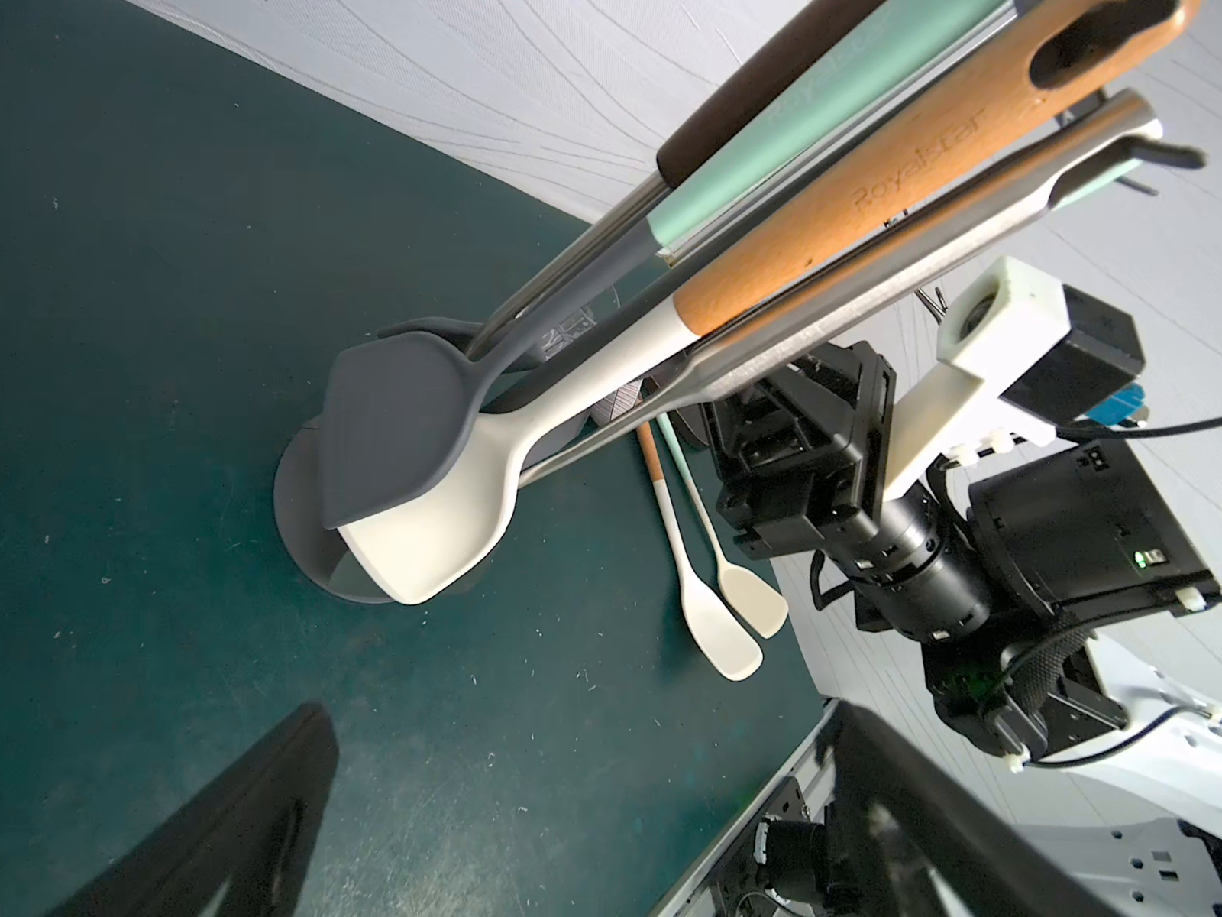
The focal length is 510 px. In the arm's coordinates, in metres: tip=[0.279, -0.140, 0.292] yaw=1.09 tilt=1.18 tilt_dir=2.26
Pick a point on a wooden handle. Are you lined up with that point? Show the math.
Wooden handle: at (984, 103)
Going straight down, the gripper lands at: (217, 765)
Offset right in the image ≈ 0.037 m
Offset up in the image ≈ 0.117 m
Image right, in the arm's axes = (cos(yaw), sin(yaw)) = (cos(1.09), sin(1.09)) = (0.462, 0.887)
Image up, in the arm's axes = (-sin(yaw), cos(yaw)) = (-0.887, 0.462)
Move = offset right × image right + offset up × image up = 0.037 × (0.462, 0.887) + 0.117 × (-0.887, 0.462) = (-0.087, 0.087) m
New position = tip + move = (0.279, -0.140) + (-0.087, 0.087) = (0.192, -0.053) m
Length of the move = √((-0.087)² + 0.087²) = 0.123 m
Lined up (within 0.02 m)? 0.123 ≥ 0.02, so no
